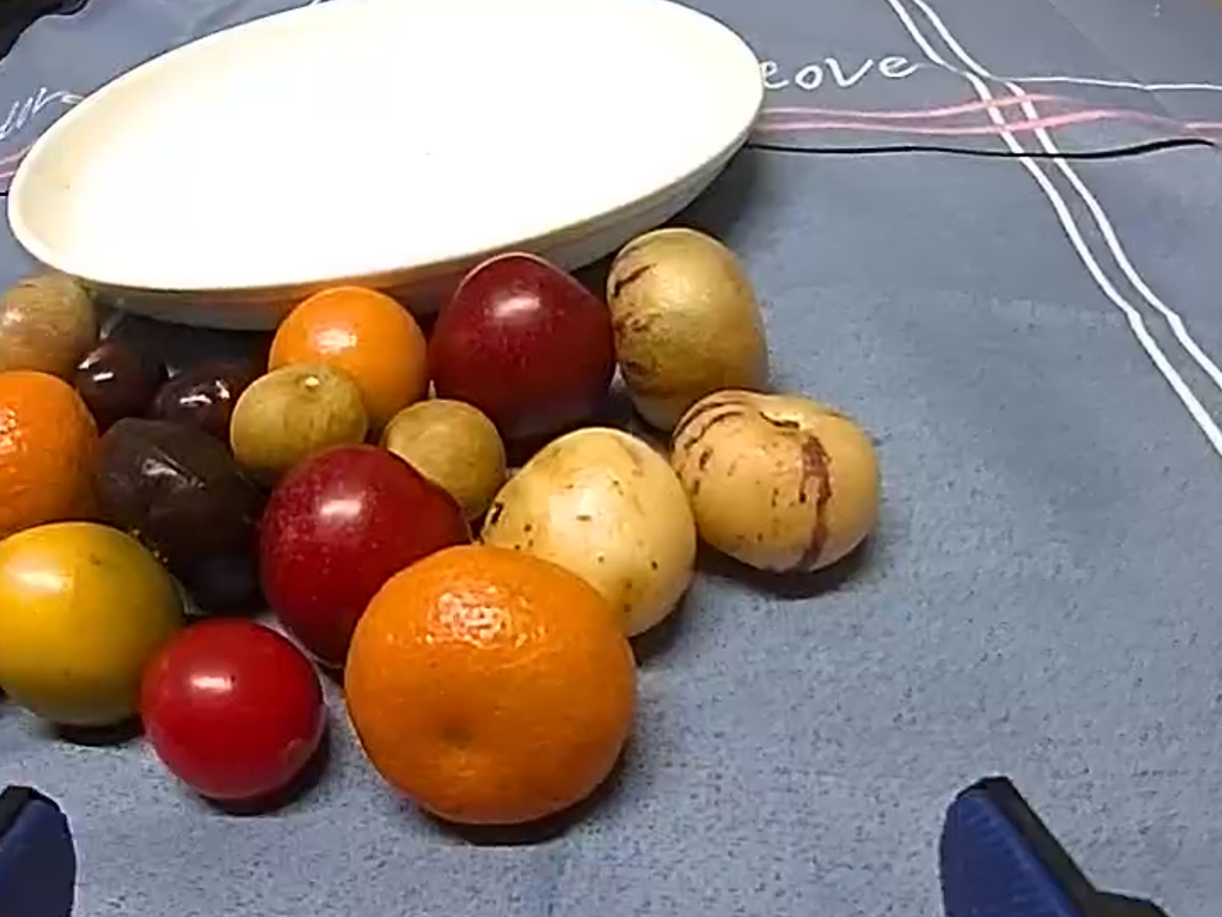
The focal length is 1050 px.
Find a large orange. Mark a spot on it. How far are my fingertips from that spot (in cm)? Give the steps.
Where the fingertips would meet: pixel (517, 784), depth ≈ 12.9 cm
Large orange: pixel (489, 677), depth ≈ 14.7 cm
Ahead = object depth - fingertip depth = 14.7 - 12.9 = 1.8 cm
Right of the fingertips ≈ -0.4 cm
Down from the fingertips ≈ -1.1 cm
Straight-line distance = sqrt(ahead^2 + right^2 + down^2) = sqrt(1.8^2 + (-0.4)^2 + (-1.1)^2) = 2.1 cm
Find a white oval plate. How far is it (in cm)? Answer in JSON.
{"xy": [386, 138], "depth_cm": 37.2}
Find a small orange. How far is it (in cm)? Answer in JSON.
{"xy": [16, 438], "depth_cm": 20.3}
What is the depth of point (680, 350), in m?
0.216
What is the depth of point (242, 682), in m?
0.165
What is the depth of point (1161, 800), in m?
0.146
